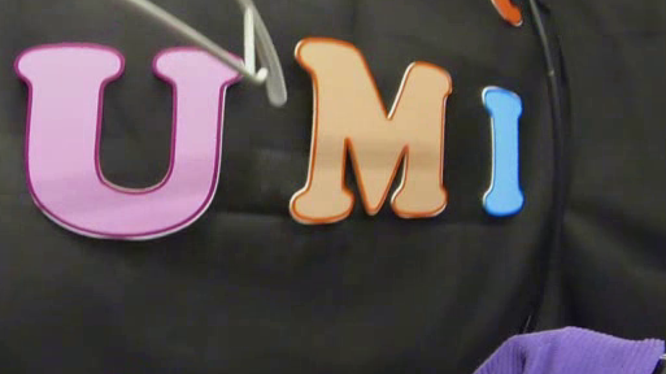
Input: Measure the straight-line distance from pixel (59, 296) to pixel (117, 346). [centimeters] Use a full sentence.
Output: The vector from pixel (59, 296) to pixel (117, 346) has a length of 10.4 cm.
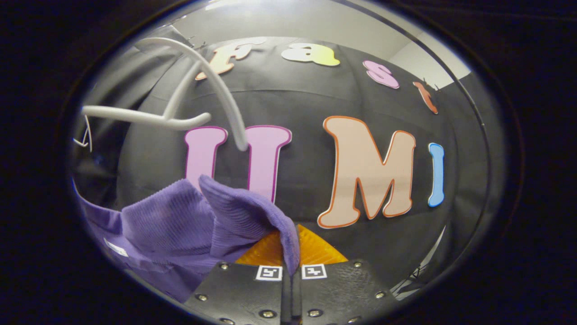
Input: Measure the straight-line distance from pixel (392, 119) to pixel (229, 155). [centimeters] Use a full sentence.
Output: The vector from pixel (392, 119) to pixel (229, 155) has a length of 52.1 cm.
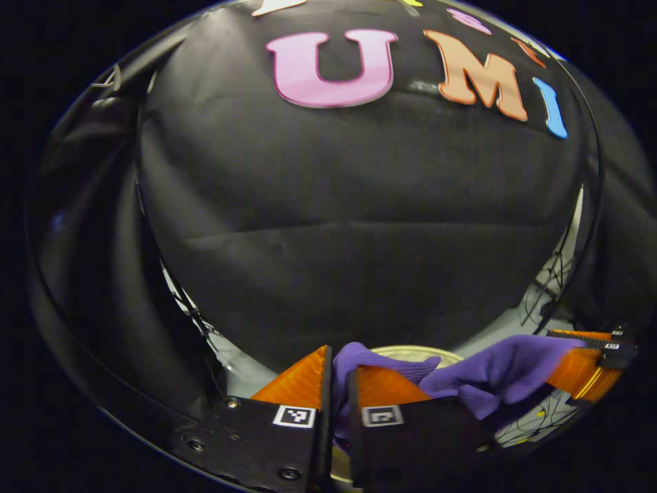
Input: Measure the straight-line distance from pixel (177, 329) to pixel (337, 178). [centimeters] Use a full sentence.
Output: The vector from pixel (177, 329) to pixel (337, 178) has a length of 58.7 cm.
